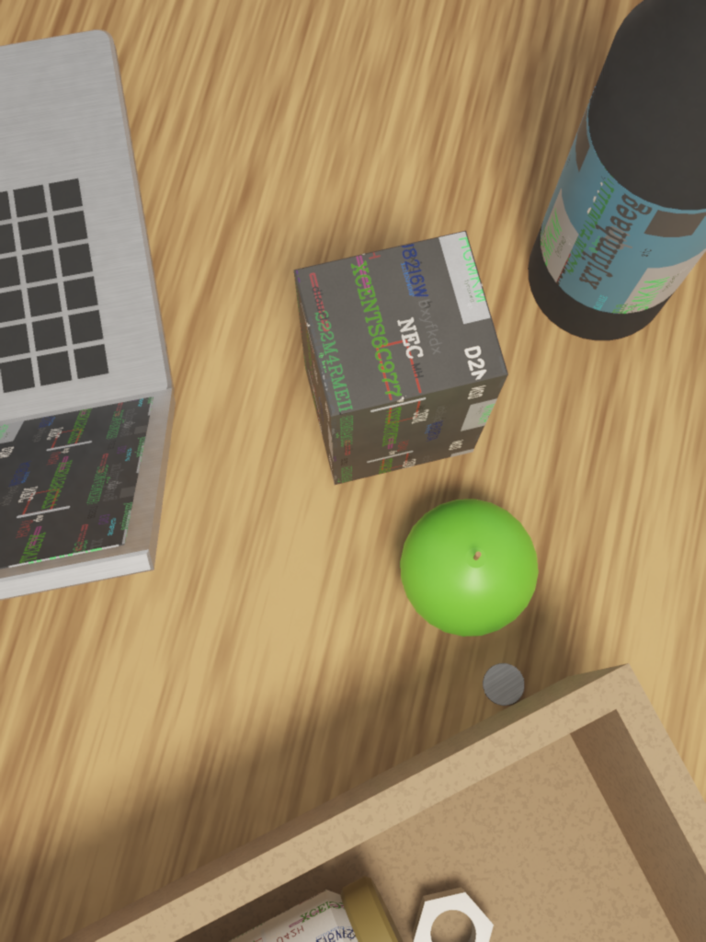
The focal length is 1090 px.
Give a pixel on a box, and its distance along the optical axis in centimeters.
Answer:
(399, 355), 43.7 centimeters

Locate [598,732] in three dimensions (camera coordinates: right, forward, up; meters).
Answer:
(0.105, 0.463, -0.111)

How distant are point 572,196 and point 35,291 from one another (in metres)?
0.277

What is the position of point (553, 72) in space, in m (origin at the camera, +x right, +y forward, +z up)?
(0.113, 0.611, 0.224)

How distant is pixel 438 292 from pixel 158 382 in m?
0.178

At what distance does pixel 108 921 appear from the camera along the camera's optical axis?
465 millimetres

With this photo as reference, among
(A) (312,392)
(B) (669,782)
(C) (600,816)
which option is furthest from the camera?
(A) (312,392)

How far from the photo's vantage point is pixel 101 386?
1.822 feet

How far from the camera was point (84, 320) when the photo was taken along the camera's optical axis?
0.562 m

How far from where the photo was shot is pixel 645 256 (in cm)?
47.2

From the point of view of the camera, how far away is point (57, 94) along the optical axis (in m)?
0.593

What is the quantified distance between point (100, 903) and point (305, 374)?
10.88 inches

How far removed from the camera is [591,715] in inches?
16.29

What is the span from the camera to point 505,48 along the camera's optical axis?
0.614 meters

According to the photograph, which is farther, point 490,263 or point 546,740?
point 490,263

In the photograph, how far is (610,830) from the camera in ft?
1.693

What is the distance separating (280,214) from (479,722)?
0.286 metres

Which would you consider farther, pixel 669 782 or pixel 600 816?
pixel 600 816
